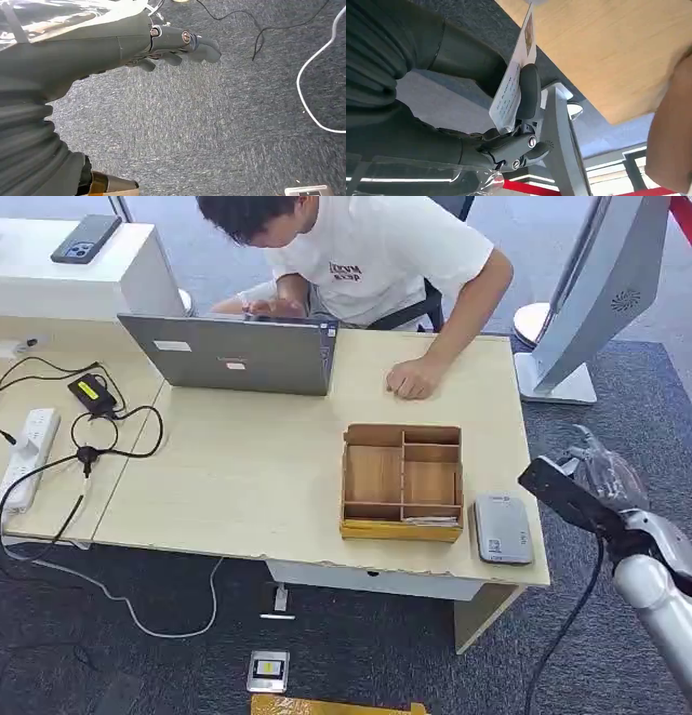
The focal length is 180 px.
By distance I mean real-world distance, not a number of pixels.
I'd like to know the distance between the spot at pixel <546, 100> and the spot at pixel <538, 18>. Answer in a sentence.
Answer:
The direct distance between the spot at pixel <546, 100> and the spot at pixel <538, 18> works out to 1168 millimeters.
Depth check: which is nearer the camera, the spot at pixel <546, 100> or the spot at pixel <538, 18>? Answer in a sentence.
Answer:
Of the spot at pixel <546, 100> and the spot at pixel <538, 18>, nearest the camera position is the spot at pixel <538, 18>.
